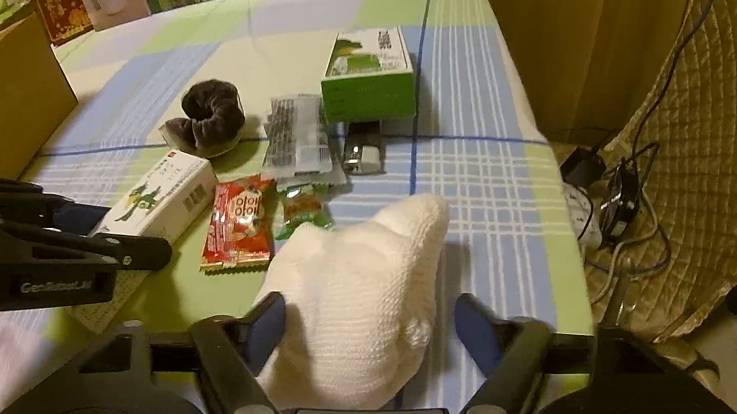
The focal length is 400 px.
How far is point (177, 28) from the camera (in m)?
0.456
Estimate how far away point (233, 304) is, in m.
0.195
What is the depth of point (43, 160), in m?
0.306
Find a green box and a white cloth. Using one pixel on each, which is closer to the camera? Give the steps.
Green box: pixel (369, 81), depth ≈ 22.9 cm
White cloth: pixel (357, 287), depth ≈ 12.6 cm
Compare the depths: 12.6 < 22.9
Closer: white cloth
